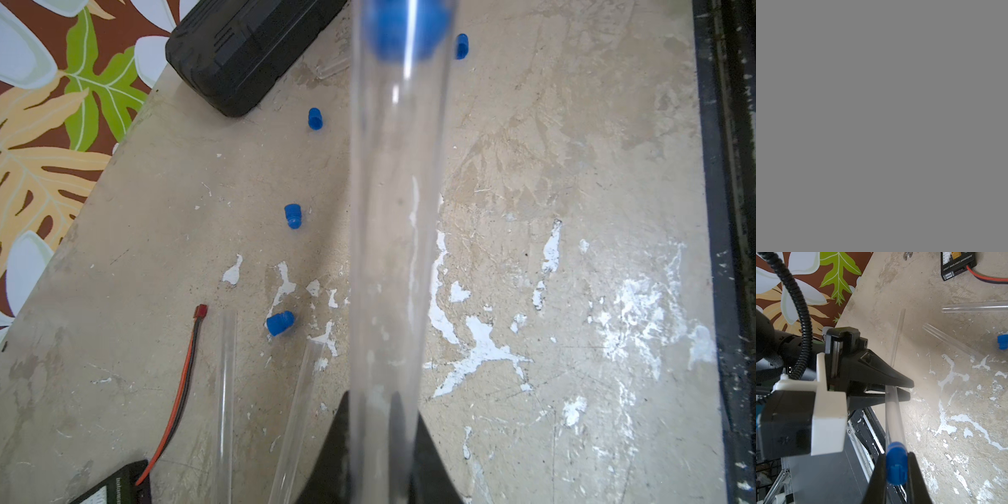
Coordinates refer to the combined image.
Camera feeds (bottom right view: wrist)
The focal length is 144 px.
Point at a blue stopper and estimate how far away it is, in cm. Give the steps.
Pixel: (896, 466)
Edges: (886, 463), (907, 463)
Apparent size = 907 - 886 = 21 px
Real size ≈ 1.2 cm
Depth = focal length · real size / apparent size = 144 · 1.2 / 21 = 8.2 cm
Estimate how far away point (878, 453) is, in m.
0.37
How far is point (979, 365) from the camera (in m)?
0.26
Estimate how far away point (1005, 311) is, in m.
0.25
